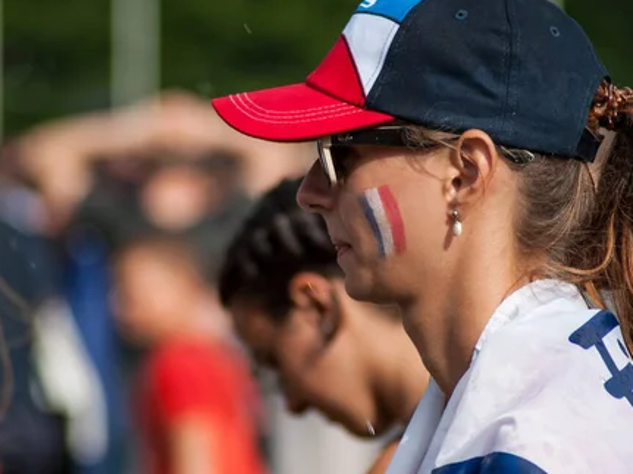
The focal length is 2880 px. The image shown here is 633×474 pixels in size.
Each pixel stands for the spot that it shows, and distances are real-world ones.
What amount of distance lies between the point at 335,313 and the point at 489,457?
258 centimetres

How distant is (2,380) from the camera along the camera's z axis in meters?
8.20

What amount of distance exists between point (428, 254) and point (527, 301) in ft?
0.54

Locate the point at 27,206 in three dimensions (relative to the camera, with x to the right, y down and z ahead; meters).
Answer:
(-1.76, -0.19, 17.52)

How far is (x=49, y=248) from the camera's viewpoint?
15.0 meters

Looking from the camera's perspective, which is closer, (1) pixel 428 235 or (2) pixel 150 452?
(1) pixel 428 235

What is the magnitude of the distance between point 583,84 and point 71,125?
53.0ft

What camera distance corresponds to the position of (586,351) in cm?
376

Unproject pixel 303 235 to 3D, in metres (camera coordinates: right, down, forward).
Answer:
(-0.03, 0.00, 6.34)

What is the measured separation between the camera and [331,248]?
20.5 feet

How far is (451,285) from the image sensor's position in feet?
13.2

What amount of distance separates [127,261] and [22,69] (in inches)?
1248

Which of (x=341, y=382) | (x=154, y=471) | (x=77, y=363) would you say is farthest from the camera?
(x=77, y=363)

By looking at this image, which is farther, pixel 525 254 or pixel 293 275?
pixel 293 275

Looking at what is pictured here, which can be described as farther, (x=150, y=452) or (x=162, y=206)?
(x=162, y=206)

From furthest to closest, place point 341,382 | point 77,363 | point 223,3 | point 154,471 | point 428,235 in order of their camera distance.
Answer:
point 223,3 → point 77,363 → point 154,471 → point 341,382 → point 428,235

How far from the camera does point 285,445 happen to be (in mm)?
13243

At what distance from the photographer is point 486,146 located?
12.9 ft

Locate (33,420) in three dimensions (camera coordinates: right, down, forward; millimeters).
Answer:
(-1136, 736, 11559)

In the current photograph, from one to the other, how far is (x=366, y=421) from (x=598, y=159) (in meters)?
1.76

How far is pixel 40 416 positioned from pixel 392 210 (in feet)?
26.1

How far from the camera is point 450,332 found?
4.04 m

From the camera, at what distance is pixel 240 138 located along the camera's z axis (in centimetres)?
1685
